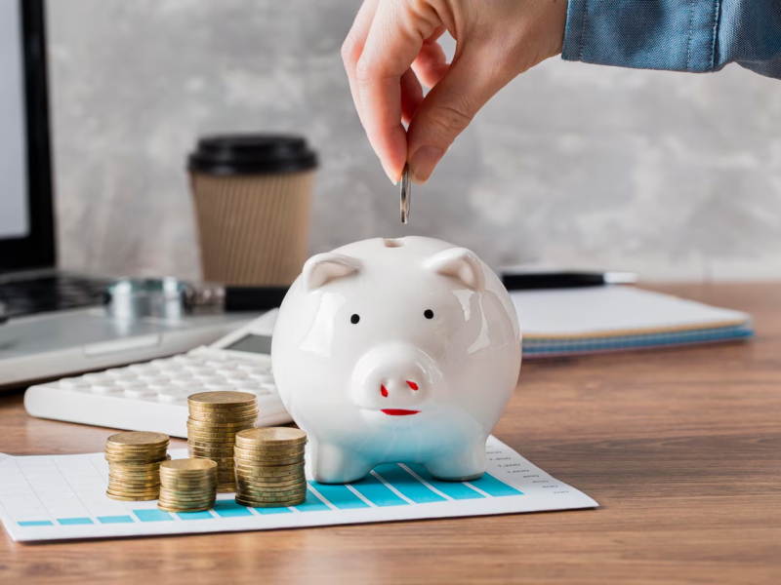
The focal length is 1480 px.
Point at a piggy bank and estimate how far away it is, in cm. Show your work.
Location: (396, 358)
Opposite edges: (287, 409), (512, 303)
Apparent size = √((512 - 287)² + (409 - 303)²) = 249 px
Physical size ≈ 9.2 cm
Distance = focal length × physical size / apparent size = 1480 × 9.2 / 249 = 54.7 cm
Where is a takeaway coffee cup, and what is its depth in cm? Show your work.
Location: (253, 207)
Opposite edges: (249, 135), (253, 285)
Apparent size = √((253 - 249)² + (285 - 135)²) = 150 px
Physical size ≈ 10.2 cm
Distance = focal length × physical size / apparent size = 1480 × 10.2 / 150 = 100.6 cm
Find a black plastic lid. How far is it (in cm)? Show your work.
Location: (251, 155)
Opposite edges: (188, 157), (315, 154)
Apparent size = √((315 - 188)² + (157 - 154)²) = 127 px
Physical size ≈ 8.5 cm
Distance = focal length × physical size / apparent size = 1480 × 8.5 / 127 = 99.1 cm
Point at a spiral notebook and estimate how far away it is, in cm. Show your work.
Location: (619, 321)
Opposite edges: (519, 319), (752, 325)
Apparent size = √((752 - 519)² + (325 - 319)²) = 233 px
Physical size ≈ 13.0 cm
Distance = focal length × physical size / apparent size = 1480 × 13.0 / 233 = 82.6 cm
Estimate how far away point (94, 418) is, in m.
0.646
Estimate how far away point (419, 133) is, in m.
0.622
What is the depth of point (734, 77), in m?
1.118
